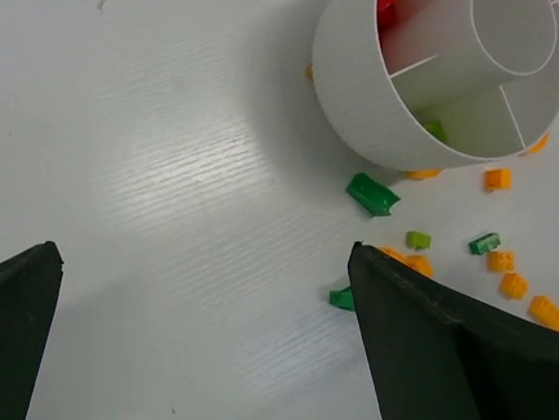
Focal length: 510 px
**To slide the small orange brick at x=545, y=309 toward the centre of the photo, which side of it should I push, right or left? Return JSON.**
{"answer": "right"}

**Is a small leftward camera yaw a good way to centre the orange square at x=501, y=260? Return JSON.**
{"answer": "no"}

